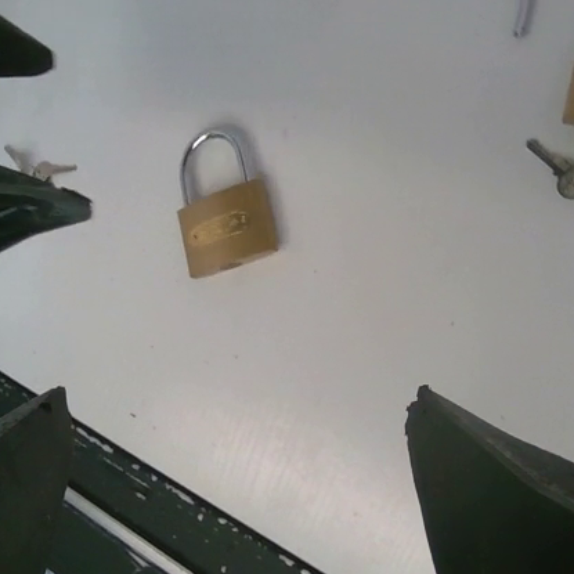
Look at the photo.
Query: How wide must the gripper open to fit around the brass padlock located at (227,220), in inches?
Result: 2.5
